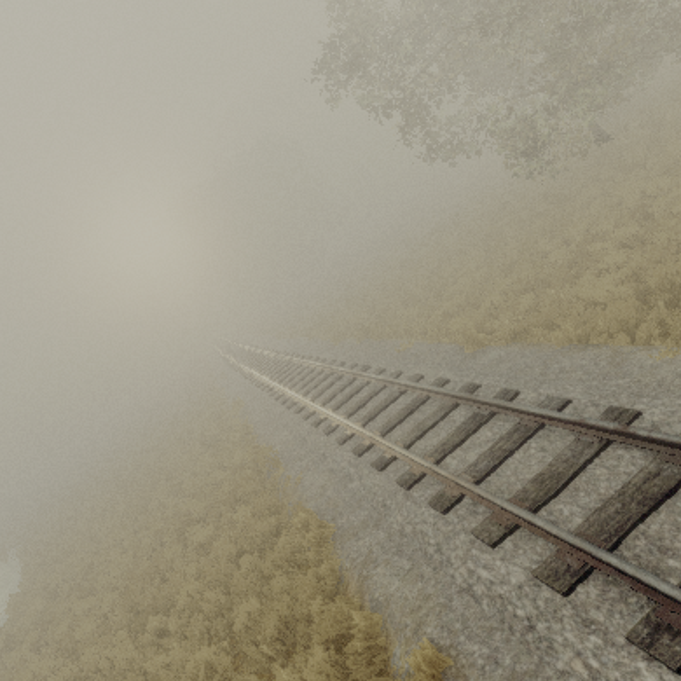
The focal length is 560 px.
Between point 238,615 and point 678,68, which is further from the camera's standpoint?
point 678,68

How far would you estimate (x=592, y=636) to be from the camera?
202 inches

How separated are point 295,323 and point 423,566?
31.3 metres

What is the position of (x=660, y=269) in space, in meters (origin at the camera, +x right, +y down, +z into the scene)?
(5.54, -1.25, 10.65)

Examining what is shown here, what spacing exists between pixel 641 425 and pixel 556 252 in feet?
31.2

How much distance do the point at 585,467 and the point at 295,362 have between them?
1834 centimetres

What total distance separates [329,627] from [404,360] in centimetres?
909

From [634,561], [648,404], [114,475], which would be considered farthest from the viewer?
[114,475]

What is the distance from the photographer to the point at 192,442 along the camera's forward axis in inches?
1006

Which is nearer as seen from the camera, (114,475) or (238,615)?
(238,615)

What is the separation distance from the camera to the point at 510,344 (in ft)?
41.1

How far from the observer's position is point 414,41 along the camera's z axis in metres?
22.5

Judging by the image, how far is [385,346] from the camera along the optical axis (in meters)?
18.5

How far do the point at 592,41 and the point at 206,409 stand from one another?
79.0ft

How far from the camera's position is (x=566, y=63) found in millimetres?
18867

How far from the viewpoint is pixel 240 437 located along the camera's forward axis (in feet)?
67.7

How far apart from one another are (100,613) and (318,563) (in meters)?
8.07

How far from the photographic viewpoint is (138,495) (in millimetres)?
22703

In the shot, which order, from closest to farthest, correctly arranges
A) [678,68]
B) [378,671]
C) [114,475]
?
[378,671], [678,68], [114,475]

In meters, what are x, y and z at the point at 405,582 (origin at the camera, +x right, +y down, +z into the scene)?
(0.80, 3.15, 7.48)

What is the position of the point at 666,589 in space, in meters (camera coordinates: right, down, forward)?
(2.54, 1.98, 4.84)

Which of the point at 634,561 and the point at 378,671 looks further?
the point at 378,671
